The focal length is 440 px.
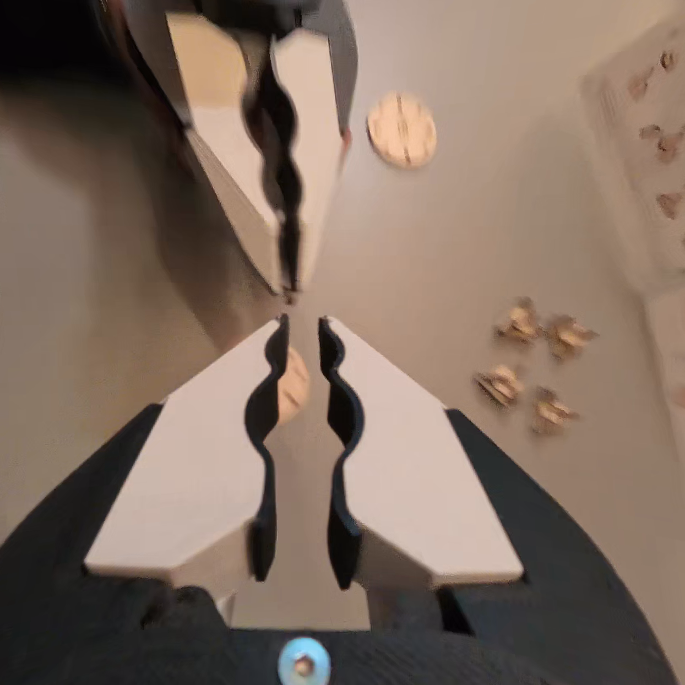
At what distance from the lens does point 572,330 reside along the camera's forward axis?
12.97 inches

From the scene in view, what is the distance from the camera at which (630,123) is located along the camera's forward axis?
35.4 cm

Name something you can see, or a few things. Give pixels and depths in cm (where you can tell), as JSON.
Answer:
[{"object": "disc", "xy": [292, 384]}, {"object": "assemblies", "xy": [502, 385], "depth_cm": 30.9}]

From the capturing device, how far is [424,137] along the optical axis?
13.37 inches

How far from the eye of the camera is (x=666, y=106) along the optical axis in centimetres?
33.7

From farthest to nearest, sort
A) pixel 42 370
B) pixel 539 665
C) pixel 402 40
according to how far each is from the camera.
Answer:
pixel 402 40, pixel 42 370, pixel 539 665

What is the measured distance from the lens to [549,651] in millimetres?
56

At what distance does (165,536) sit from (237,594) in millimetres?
215

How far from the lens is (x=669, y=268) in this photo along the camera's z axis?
0.35 m

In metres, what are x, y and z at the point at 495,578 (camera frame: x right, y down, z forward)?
(0.021, 0.034, 0.064)

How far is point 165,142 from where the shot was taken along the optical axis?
0.28 metres

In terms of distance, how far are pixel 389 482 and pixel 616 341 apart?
0.34 meters

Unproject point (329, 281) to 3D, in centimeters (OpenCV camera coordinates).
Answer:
(-1.1, -4.0, 29.8)

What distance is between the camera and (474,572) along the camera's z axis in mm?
64

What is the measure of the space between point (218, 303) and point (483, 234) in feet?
0.66

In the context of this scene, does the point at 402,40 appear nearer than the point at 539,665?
No

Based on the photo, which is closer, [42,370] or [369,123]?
[42,370]

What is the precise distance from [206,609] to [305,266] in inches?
5.13
